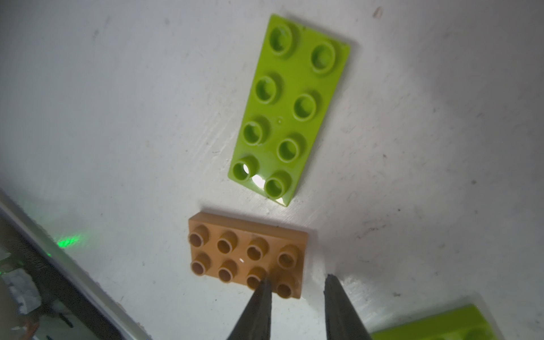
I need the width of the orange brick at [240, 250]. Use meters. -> About 0.033 metres
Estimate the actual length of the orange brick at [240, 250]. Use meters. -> About 0.060 metres
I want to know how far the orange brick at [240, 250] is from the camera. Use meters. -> About 0.099 metres
